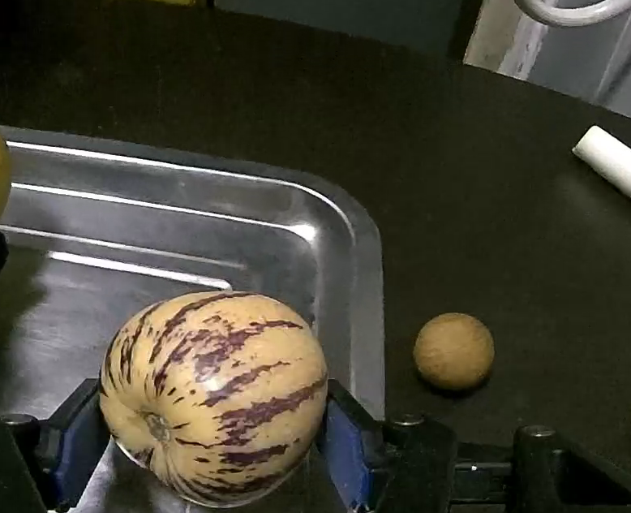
What's the as-the-crow-flies distance from point column 585, row 227 to point column 451, row 243 in centimetres? A rough figure will do. Digits only.
Answer: 9
Checking: how far is point column 290, row 139 from my camera right now in centimetres? A rough figure will do. Digits only.
Answer: 29
Point column 349, row 386 and point column 290, row 139: distance in centimetres? A rough figure will do. Digits only.
Answer: 14
Judging from the image, how far is point column 213, row 157 from point column 109, row 191 in centimetres? A rough figure will do. Digits only.
Answer: 4
